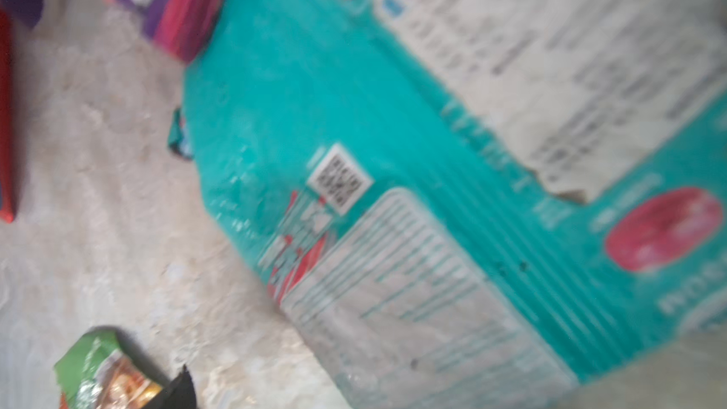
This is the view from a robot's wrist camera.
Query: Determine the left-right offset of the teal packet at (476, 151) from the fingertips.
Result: right by 30 mm
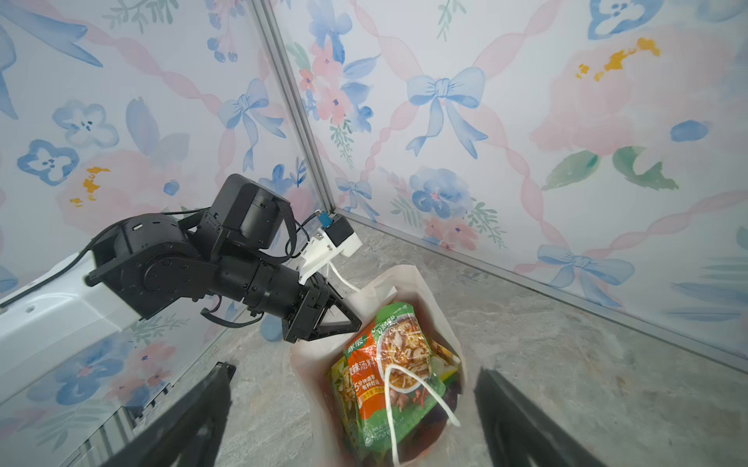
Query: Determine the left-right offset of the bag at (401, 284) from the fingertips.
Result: right by 72 mm
